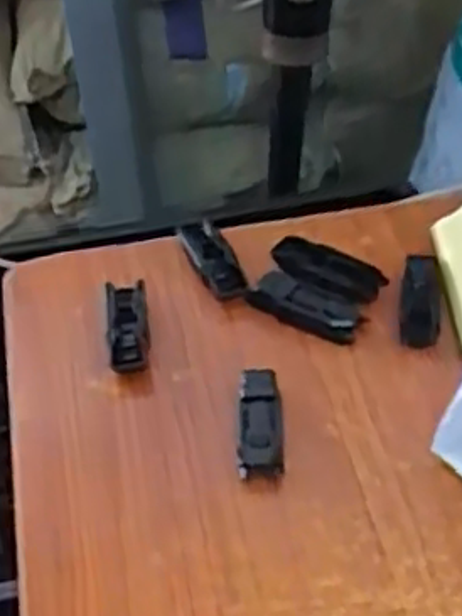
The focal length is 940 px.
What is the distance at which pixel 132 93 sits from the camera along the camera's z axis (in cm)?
130.7

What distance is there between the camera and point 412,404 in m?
0.474

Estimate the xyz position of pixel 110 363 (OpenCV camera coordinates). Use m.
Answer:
(-0.061, 0.029, 0.485)

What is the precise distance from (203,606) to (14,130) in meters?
0.980

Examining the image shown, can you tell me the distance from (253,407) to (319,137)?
3.194 ft

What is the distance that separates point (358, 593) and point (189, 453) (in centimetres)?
10.6

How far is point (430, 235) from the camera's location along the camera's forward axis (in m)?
0.527

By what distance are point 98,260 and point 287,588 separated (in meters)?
0.232

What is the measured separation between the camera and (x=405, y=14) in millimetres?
1274

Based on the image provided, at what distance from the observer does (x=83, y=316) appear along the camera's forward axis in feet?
1.707

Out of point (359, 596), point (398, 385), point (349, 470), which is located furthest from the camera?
point (398, 385)

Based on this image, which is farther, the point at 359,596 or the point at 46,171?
the point at 46,171

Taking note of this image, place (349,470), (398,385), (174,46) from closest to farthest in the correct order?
(349,470) < (398,385) < (174,46)

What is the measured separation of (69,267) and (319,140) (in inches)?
34.89

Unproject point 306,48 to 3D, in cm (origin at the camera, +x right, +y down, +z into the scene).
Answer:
(7.4, -24.9, 95.2)

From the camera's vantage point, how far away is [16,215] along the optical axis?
1328mm

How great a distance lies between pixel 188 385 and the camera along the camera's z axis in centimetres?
47.7

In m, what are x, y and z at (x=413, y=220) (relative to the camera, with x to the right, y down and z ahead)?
(0.104, -0.049, 0.545)

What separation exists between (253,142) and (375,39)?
8.15 inches

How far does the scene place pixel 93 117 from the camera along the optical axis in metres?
1.326

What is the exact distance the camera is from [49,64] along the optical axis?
4.034 feet

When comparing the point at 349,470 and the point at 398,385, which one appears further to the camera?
the point at 398,385

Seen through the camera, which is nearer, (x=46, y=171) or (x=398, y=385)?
(x=398, y=385)
